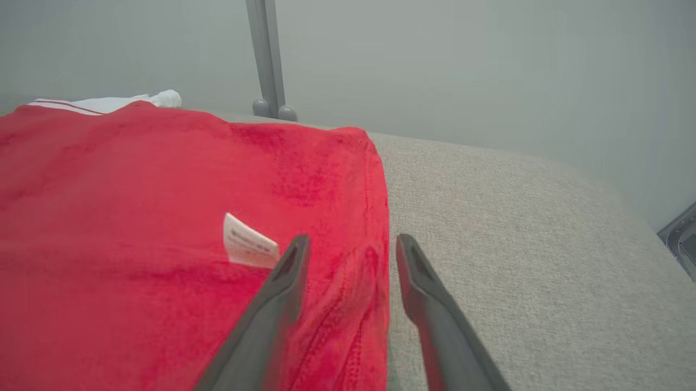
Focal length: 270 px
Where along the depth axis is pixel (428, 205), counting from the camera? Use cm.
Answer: About 20.3 cm
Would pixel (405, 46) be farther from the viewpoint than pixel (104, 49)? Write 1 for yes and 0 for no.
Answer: 0
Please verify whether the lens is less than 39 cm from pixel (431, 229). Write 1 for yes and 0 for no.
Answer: 1
